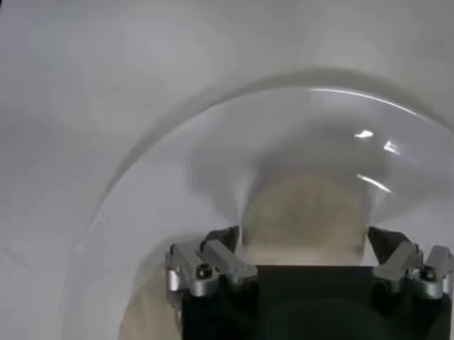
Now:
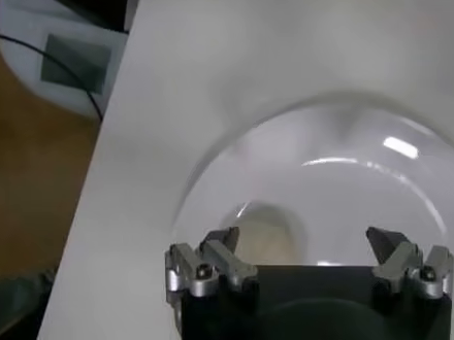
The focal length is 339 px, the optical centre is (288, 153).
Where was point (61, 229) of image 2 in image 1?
hidden
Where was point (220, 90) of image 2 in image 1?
[135, 83]
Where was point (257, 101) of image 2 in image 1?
[186, 93]
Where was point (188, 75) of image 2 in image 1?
[91, 67]
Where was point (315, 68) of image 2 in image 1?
[260, 42]
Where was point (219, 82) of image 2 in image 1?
[133, 73]
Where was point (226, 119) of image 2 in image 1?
[146, 120]
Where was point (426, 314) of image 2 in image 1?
on the gripper
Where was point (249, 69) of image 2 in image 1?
[172, 51]
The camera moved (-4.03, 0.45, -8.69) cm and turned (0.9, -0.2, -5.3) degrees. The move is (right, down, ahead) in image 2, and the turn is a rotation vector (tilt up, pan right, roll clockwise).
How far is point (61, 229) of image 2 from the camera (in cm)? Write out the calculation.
In image 1: hidden, so can't triangulate
Depth ≈ 104.2 cm
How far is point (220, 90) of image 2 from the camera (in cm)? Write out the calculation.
In image 1: (135, 83)
Lens distortion: small
With the camera's turn undone = (135, 83) rotated by (-0.9, 0.2, 5.3) degrees = (144, 75)
Shift in x = 144 - 220 = -76 px
Pixels from centre = 144 - 288 = -144 px
Depth = (focal length * move right - pixels from centre * move ahead) / shift = (339 * (-4.03) - (-144) * (-8.69)) / (-76) = (-1366.17 - 1251.36) / (-76) = -2617.53 / (-76) = 34.4 cm
